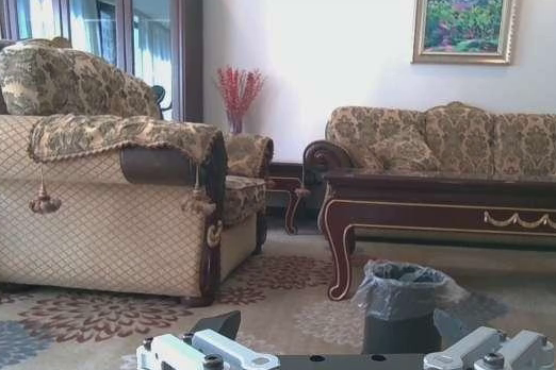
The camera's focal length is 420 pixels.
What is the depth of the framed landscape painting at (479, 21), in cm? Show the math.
Actual span ~ 78.4 cm
Endpoints: (415, 20), (516, 23)
Span in the image = sqrt((516 - 415)**2 + (23 - 20)**2) = 101 px
Depth = focal length * actual span / span in the image = 420 * 78.4 / 101 = 326.0 cm
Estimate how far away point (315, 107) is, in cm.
352.7
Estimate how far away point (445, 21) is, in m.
3.310
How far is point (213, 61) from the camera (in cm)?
354.1
